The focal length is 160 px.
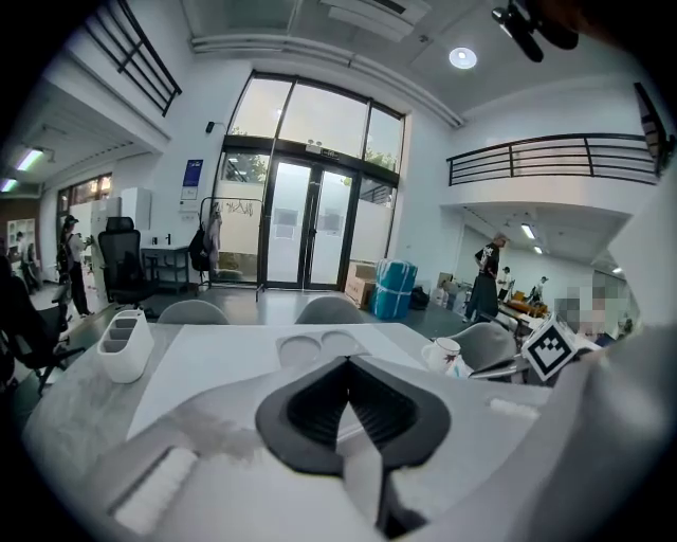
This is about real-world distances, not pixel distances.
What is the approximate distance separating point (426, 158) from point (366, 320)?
3.53 meters

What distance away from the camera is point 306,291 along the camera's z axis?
2936 millimetres

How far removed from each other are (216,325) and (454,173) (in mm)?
4622

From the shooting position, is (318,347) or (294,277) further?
(294,277)

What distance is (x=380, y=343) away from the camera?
0.53 meters

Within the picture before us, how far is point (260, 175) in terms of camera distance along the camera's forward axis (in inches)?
86.35

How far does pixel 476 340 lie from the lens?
27.47 inches

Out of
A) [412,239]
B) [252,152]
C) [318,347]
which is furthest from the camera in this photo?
[412,239]

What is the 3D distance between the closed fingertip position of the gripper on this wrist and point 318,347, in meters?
0.28

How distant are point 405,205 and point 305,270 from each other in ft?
7.61

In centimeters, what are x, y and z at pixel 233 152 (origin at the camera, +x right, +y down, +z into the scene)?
(-181.2, -204.2, 192.8)

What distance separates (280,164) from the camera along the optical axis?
2.25m

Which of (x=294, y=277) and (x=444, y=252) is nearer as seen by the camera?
(x=294, y=277)

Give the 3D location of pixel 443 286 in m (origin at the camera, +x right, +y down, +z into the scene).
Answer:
(2.480, 0.241, 3.563)

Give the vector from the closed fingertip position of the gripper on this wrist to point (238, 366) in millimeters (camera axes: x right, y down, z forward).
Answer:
(-266, 169, 211)

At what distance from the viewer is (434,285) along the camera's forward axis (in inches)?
144.56

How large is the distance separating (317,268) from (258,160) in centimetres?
215.9

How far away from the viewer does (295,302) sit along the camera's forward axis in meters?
2.41

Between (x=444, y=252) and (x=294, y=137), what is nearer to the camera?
(x=294, y=137)

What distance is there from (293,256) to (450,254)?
3.71 metres

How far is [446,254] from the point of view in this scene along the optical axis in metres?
3.57

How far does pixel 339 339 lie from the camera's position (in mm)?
391

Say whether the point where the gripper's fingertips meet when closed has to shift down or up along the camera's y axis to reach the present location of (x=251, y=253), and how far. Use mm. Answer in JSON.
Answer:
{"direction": "up", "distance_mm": 440}

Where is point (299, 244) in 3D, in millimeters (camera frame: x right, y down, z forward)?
(-761, -573, 2719)

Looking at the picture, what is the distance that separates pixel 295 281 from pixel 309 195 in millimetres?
1547

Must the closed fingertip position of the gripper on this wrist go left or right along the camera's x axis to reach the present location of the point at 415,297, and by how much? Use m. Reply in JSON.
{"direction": "right", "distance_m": 1.289}

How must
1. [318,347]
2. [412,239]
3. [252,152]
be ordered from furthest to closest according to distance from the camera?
[412,239], [252,152], [318,347]
